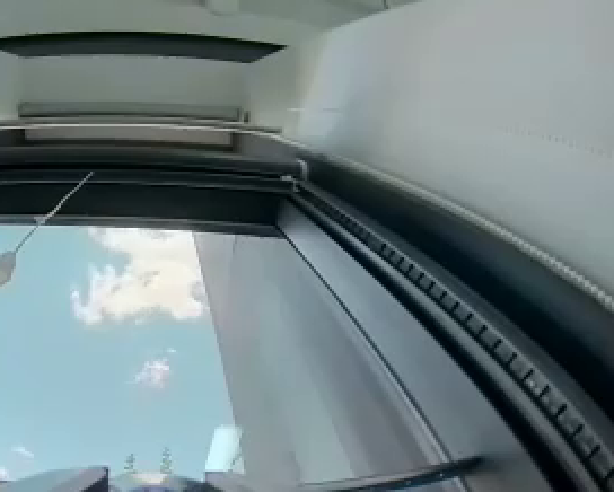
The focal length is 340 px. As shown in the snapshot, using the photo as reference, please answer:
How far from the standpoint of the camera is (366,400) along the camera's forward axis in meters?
0.34

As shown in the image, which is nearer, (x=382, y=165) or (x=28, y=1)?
(x=382, y=165)

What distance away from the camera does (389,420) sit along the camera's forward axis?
30.3cm

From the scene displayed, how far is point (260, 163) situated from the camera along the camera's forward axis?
549 millimetres

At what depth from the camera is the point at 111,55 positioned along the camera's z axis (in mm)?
958

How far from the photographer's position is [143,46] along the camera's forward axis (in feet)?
3.57

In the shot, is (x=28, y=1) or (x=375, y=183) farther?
(x=28, y=1)

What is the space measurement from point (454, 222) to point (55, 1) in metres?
1.59

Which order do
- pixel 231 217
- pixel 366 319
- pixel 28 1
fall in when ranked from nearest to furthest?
pixel 366 319, pixel 231 217, pixel 28 1

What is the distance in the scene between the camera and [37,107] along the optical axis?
0.86 metres

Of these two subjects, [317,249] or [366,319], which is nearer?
[366,319]

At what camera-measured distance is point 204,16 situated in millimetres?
1117

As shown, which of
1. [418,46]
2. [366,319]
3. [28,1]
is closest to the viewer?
[366,319]

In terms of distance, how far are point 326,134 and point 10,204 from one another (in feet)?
1.82

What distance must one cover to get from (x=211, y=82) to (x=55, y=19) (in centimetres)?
60.7

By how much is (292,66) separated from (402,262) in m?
0.64

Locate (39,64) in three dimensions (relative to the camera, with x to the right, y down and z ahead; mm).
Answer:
(-798, -659, 848)

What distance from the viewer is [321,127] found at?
2.165 feet

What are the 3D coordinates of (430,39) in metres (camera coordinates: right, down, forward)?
(0.154, -0.234, 0.399)

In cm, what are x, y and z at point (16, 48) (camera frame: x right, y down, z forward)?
(-95.0, -80.0, 88.3)

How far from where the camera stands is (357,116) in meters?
0.55

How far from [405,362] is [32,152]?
0.55 m

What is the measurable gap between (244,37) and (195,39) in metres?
0.18
